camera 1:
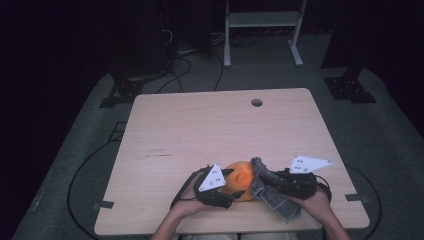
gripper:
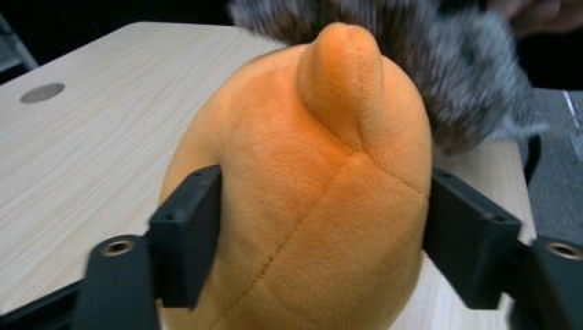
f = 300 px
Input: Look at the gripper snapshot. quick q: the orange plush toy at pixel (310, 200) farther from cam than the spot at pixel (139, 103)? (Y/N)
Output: N
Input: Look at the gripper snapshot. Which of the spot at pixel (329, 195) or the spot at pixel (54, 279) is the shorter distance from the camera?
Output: The spot at pixel (329, 195)
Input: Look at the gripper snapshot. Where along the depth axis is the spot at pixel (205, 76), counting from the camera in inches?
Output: 14.5 in
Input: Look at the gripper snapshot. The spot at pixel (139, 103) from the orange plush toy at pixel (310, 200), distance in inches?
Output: 12.7 in
